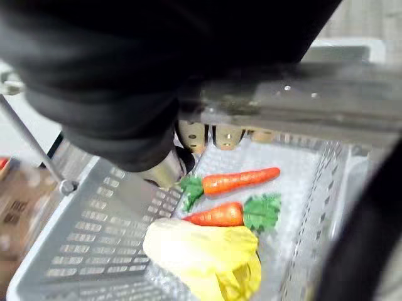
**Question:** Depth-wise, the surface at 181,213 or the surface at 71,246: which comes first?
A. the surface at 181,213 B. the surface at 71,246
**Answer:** B

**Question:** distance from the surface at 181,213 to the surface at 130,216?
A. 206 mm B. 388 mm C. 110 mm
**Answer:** C

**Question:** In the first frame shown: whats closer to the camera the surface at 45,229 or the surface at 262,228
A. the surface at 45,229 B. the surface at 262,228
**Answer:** A

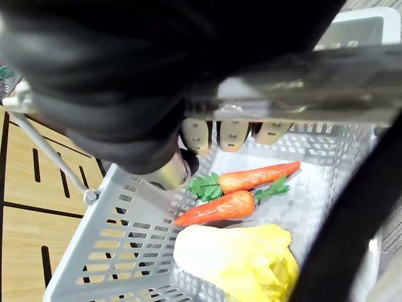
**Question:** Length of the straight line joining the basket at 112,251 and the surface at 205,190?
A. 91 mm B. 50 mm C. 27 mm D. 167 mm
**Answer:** D

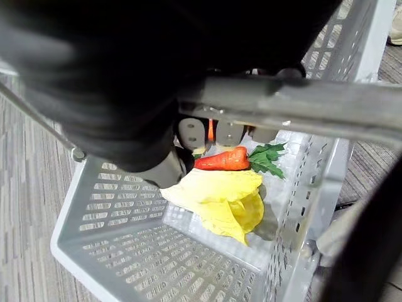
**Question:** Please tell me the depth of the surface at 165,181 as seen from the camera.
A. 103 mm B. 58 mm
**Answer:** A

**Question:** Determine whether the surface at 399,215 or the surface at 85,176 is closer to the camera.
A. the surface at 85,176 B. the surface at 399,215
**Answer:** B

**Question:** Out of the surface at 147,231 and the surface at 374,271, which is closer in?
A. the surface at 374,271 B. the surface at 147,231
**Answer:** A

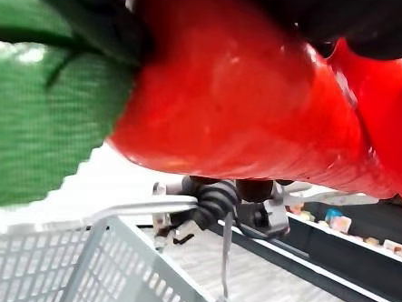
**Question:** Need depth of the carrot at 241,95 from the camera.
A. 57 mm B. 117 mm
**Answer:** A

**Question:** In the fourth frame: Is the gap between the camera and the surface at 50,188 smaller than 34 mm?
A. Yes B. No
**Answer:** B

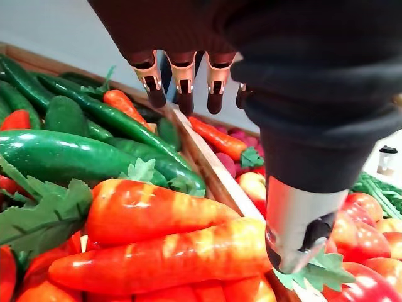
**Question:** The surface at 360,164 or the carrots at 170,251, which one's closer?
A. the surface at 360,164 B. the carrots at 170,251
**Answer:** A

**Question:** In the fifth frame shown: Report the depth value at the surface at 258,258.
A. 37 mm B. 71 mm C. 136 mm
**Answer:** C

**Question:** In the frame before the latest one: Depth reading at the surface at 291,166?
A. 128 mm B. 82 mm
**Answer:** B

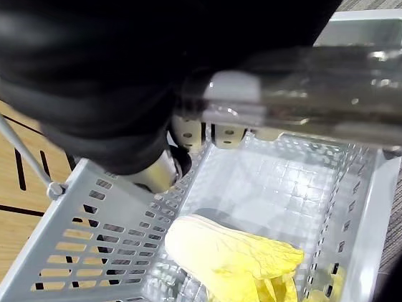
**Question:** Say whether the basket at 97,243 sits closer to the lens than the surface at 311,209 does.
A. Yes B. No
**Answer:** A

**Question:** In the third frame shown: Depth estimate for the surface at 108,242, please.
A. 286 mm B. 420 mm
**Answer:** A

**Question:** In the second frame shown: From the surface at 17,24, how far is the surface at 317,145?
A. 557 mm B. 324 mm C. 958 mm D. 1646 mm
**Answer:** B

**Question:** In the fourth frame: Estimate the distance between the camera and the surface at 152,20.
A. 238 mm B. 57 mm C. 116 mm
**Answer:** B

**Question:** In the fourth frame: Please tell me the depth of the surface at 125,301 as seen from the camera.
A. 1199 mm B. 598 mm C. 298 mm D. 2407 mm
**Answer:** C

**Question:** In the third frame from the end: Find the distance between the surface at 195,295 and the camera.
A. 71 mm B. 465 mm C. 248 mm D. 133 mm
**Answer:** C

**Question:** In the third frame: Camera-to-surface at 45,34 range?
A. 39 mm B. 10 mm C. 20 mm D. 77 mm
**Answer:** A

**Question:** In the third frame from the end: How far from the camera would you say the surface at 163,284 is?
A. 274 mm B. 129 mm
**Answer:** A

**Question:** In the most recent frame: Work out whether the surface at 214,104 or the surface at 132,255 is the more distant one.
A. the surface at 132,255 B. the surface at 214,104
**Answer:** A

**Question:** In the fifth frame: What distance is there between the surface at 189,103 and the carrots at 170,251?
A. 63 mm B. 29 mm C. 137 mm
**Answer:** C

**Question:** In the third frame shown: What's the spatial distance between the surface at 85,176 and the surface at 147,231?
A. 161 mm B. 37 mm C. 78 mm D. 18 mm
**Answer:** A

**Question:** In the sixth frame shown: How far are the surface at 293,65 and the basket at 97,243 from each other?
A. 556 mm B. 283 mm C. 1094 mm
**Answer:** B

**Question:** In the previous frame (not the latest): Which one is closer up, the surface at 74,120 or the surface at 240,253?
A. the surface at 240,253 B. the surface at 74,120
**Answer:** A

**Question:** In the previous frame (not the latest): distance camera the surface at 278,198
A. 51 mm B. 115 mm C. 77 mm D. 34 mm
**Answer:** C

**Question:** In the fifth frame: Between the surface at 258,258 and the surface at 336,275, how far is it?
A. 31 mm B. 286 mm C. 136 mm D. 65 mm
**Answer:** D

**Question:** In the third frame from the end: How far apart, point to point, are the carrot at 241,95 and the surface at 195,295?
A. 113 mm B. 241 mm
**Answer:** B

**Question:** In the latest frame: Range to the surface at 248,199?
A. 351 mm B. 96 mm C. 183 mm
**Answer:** A

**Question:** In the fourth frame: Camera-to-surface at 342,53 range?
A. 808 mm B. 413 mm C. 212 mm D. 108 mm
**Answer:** D

